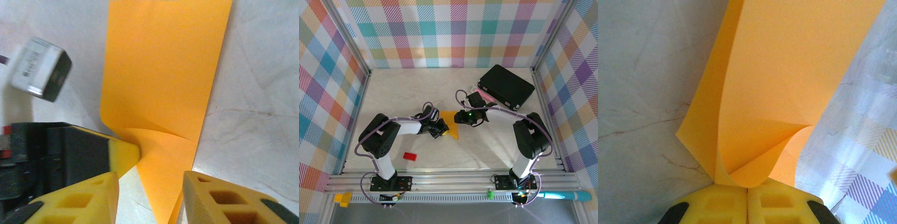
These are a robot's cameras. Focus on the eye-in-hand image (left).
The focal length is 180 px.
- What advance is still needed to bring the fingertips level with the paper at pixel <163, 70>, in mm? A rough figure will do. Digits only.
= 81
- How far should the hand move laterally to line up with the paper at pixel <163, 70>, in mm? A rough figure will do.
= right: 11
